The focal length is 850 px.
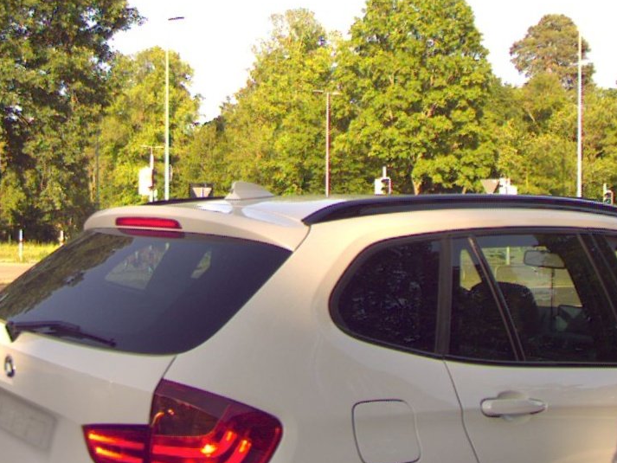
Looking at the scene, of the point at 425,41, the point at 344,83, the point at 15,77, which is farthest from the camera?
the point at 344,83

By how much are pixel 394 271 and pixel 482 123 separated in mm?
71896

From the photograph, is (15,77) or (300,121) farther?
(300,121)

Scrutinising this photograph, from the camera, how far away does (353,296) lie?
7.68 feet

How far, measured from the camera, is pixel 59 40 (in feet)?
116

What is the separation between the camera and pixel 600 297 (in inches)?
115

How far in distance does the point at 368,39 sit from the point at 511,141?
17.8 m

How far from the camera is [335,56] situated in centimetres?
7328

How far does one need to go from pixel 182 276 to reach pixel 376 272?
0.53 m

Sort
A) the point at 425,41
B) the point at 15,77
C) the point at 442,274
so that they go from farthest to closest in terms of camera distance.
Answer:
the point at 425,41, the point at 15,77, the point at 442,274

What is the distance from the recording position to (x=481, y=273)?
262cm

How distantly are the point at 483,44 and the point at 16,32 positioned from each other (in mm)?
46080

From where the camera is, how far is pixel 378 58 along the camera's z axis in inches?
2780

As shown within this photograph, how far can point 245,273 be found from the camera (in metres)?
2.17

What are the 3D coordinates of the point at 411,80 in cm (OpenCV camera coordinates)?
(791, -1160, 7059)

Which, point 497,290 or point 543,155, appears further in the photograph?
point 543,155

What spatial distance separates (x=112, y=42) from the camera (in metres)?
35.4

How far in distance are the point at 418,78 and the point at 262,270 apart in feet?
258

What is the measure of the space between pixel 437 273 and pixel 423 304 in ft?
0.29

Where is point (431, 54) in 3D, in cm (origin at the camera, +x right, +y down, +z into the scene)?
(924, -1328, 6939)

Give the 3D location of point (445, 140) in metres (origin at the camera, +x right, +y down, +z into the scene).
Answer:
(11.08, -7.37, 74.93)

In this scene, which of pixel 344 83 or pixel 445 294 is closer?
pixel 445 294

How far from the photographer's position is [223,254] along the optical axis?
218cm
